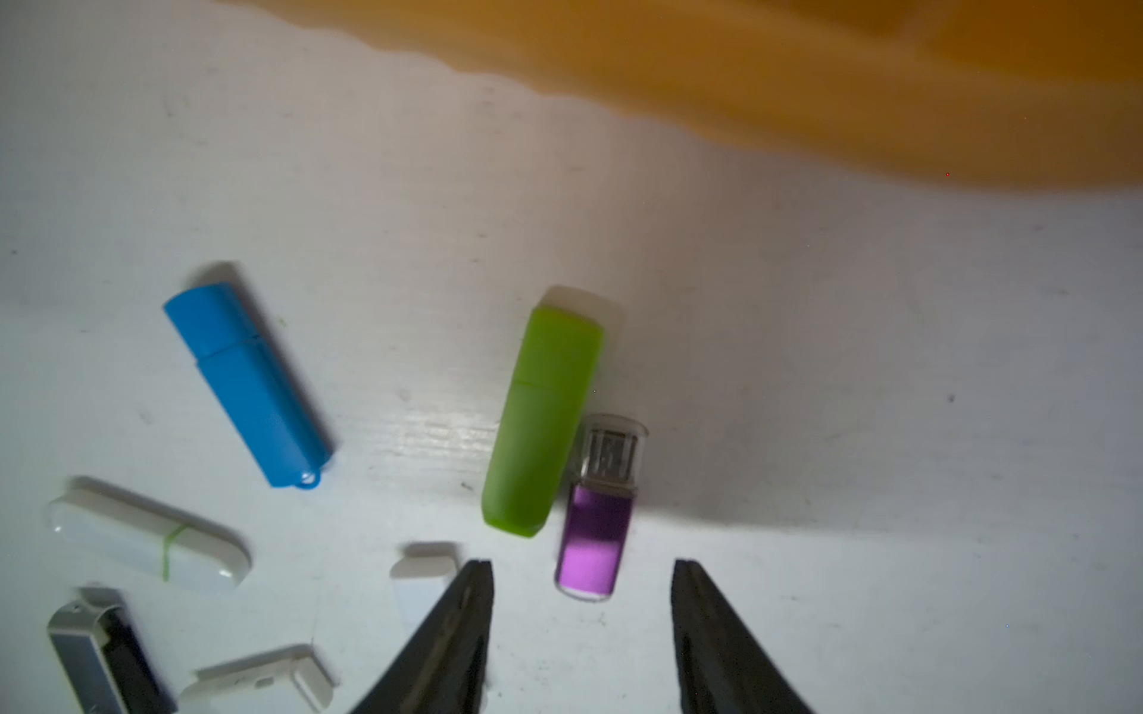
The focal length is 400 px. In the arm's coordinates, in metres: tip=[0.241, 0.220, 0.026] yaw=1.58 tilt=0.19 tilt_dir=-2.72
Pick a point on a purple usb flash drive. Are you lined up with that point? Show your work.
Purple usb flash drive: pixel (613, 437)
Where the gripper would land: (576, 542)
Error right in the picture ≈ 0.008 m
Error up in the picture ≈ 0.028 m
Picture right, in the arm's axes = (cos(yaw), sin(yaw)) = (cos(1.58), sin(1.58)) = (-0.009, 1.000)
Picture up, in the arm's axes = (-sin(yaw), cos(yaw)) = (-1.000, -0.009)
Move = error right × picture right + error up × picture up = 0.008 × (-0.009, 1.000) + 0.028 × (-1.000, -0.009) = (-0.028, 0.008) m
Goal = tip + move = (0.241, 0.220) + (-0.028, 0.008) = (0.213, 0.228) m
Distance to move = √((-0.028)² + 0.008²) = 0.029 m
Lined up (within 0.02 m)? 0.029 ≥ 0.02, so no
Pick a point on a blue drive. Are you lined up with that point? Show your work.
Blue drive: pixel (240, 368)
Where the gripper would land: (576, 542)
Error right in the picture ≈ -0.084 m
Error up in the picture ≈ 0.044 m
Picture right, in the arm's axes = (cos(yaw), sin(yaw)) = (cos(1.58), sin(1.58)) = (-0.009, 1.000)
Picture up, in the arm's axes = (-sin(yaw), cos(yaw)) = (-1.000, -0.009)
Move = error right × picture right + error up × picture up = -0.084 × (-0.009, 1.000) + 0.044 × (-1.000, -0.009) = (-0.043, -0.084) m
Goal = tip + move = (0.241, 0.220) + (-0.043, -0.084) = (0.198, 0.136) m
Distance to move = √((-0.043)² + (-0.084)²) = 0.094 m
Lined up (within 0.02 m)? 0.094 ≥ 0.02, so no
